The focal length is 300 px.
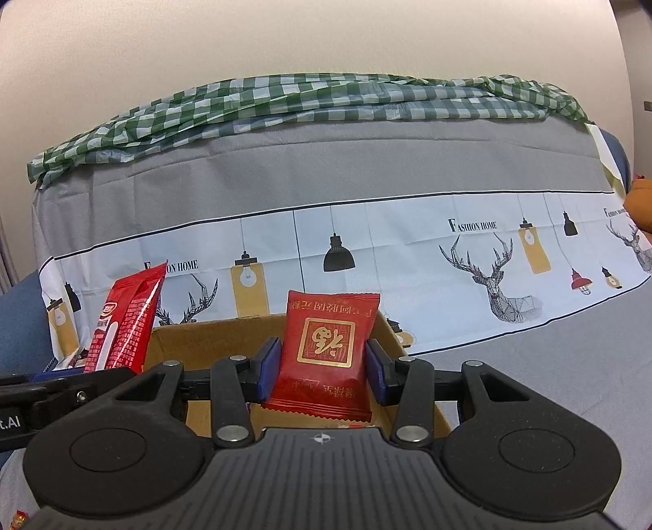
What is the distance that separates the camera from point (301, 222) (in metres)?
0.547

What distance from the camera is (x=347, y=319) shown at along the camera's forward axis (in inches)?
5.96

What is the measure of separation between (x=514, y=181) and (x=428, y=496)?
29.45 inches

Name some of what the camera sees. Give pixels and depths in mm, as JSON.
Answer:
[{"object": "squarer red snack pouch", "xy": [326, 359], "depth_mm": 137}]

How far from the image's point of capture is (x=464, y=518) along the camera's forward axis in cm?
3.2

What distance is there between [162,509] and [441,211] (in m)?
0.618

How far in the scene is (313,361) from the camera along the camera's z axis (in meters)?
0.137

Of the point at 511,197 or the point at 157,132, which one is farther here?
the point at 511,197

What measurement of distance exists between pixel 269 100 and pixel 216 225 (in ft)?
0.844

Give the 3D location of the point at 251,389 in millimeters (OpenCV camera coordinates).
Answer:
(-24, 39, 96)

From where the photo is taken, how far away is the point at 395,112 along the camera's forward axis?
55.4cm

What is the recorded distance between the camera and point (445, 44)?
24.84 inches

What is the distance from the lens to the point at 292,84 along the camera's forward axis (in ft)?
1.790

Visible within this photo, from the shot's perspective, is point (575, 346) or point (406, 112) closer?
point (575, 346)

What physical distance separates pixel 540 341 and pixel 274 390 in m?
0.485

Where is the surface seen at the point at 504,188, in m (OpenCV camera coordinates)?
(0.415, -0.195, 0.588)

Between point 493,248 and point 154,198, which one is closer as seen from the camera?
point 154,198

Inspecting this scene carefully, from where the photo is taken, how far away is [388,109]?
551 mm
